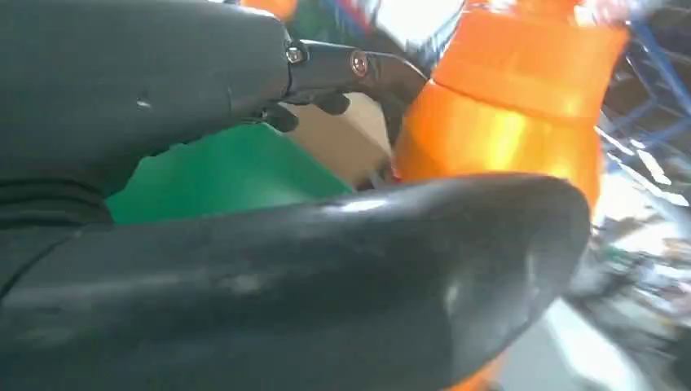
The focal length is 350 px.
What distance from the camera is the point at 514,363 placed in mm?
1269

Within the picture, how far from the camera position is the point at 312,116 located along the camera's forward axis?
2.316ft

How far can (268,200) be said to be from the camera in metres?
0.557

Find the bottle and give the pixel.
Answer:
(500, 122)

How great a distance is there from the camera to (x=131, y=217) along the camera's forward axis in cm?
38.1
